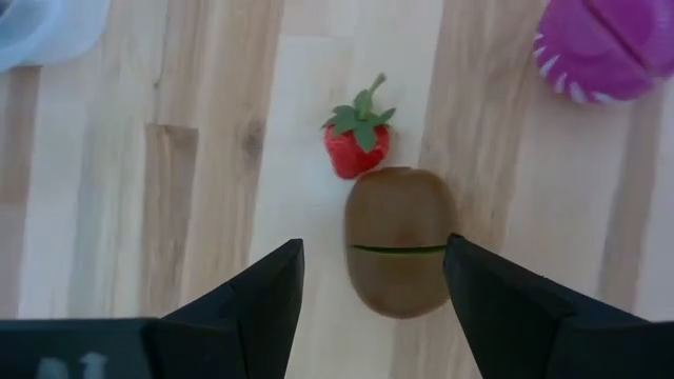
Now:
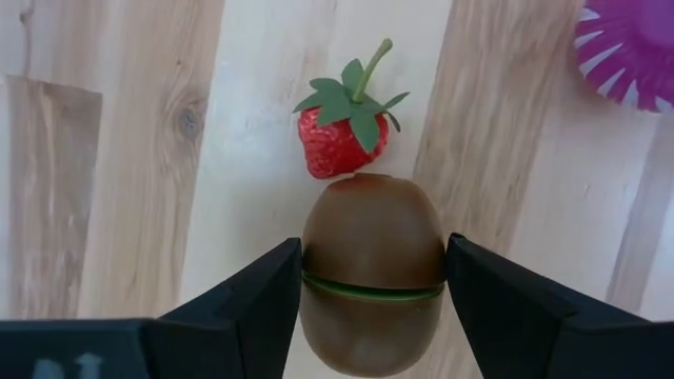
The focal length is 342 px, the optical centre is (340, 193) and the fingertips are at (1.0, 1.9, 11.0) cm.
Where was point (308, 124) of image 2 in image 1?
[329, 138]
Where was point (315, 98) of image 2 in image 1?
[334, 119]
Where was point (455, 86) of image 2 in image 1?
[445, 102]
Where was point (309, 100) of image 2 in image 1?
[329, 121]
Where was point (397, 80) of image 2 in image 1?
[400, 102]
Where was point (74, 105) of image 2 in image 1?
[181, 138]
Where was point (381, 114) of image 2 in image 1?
[382, 126]
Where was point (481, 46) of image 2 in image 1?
[464, 70]
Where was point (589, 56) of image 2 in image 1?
[541, 65]
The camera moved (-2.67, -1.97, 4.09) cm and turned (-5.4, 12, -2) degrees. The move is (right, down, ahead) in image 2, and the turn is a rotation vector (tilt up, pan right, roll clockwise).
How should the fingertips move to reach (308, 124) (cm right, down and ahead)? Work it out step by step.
Match in image 1: (329, 138)
Lens distortion: small
With the camera's turn undone = (329, 138) rotated by (5.4, -12, 2) degrees = (257, 100)
Disparity in x = 257 - 308 = -51 px
Pixels from centre = 257 - 340 = -83 px
Depth = (focal length * move right - pixels from centre * move ahead) / disparity = (342 * (-2.67) - (-83) * 4.09) / (-51) = (-913.14 - (-339.47)) / (-51) = -573.67 / (-51) = 11.2 cm
Right of the camera = (x - centre x) * depth / focal length = (308 - 340) * 11.2 / 342 = -1.0 cm
Down from the camera = (y - centre y) * depth / focal length = (124 - 193) * 11.2 / 342 = -2.3 cm
From the fingertips = (right, down, depth) - fingertips = (-1.0, -2.3, 11.2) - (1.0, 1.9, 11.0) = (-2.0, -4.2, 0.2) cm
Is that point where the fingertips would close? no
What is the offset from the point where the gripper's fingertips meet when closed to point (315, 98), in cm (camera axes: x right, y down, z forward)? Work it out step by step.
Match in image 1: (334, 119)
Lens distortion: small
With the camera's turn undone = (334, 119) rotated by (5.4, -12, 2) degrees = (263, 80)
Disparity in x = 263 - 315 = -52 px
Pixels from centre = 263 - 340 = -77 px
Depth = (focal length * move right - pixels from centre * move ahead) / disparity = (342 * (-2.67) - (-77) * 4.09) / (-52) = (-913.14 - (-314.93)) / (-52) = -598.21 / (-52) = 11.5 cm
Right of the camera = (x - centre x) * depth / focal length = (315 - 340) * 11.5 / 342 = -0.8 cm
Down from the camera = (y - centre y) * depth / focal length = (98 - 193) * 11.5 / 342 = -3.2 cm
From the fingertips = (right, down, depth) - fingertips = (-0.8, -3.2, 11.5) - (1.0, 1.9, 11.0) = (-1.8, -5.1, 0.5) cm
Is that point where the fingertips would close? no
